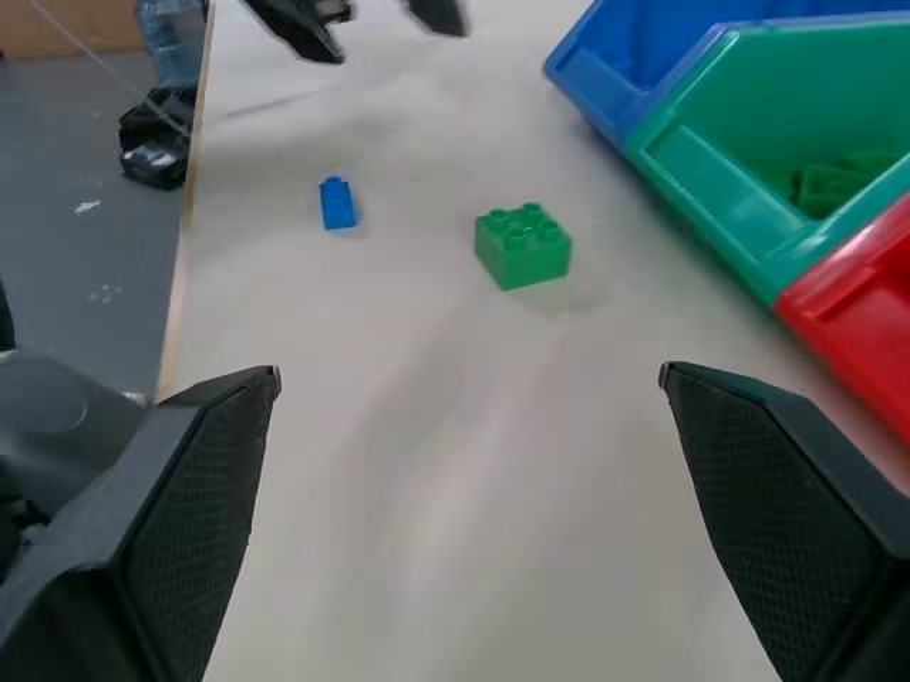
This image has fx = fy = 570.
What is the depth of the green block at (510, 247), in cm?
24.9
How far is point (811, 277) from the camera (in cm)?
18.6
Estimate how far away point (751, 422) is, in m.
0.076
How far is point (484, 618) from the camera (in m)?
0.145
